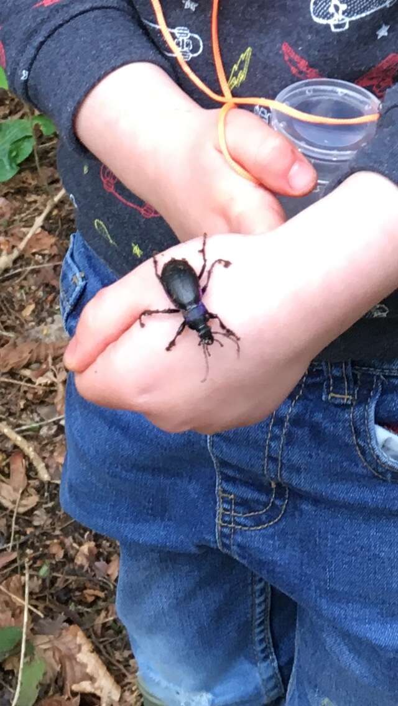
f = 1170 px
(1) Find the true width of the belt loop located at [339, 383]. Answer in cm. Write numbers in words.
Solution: one centimetre
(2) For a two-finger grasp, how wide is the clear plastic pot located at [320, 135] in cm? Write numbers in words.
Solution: four centimetres
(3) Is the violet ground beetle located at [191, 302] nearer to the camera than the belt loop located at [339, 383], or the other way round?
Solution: the violet ground beetle
